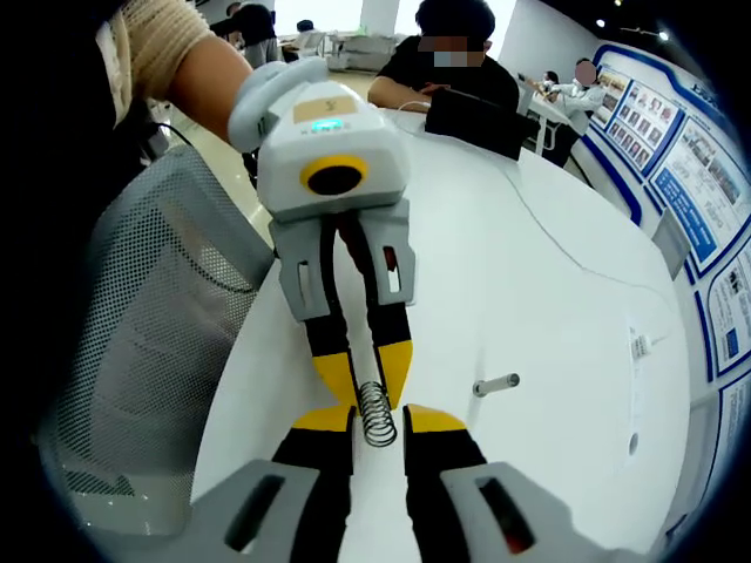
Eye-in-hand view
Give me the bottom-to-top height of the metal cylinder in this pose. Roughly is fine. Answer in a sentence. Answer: I'd say 6 cm.
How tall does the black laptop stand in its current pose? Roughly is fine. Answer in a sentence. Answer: It's 10 cm tall.
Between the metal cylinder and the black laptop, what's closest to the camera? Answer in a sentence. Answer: Pretty sure it's the metal cylinder.
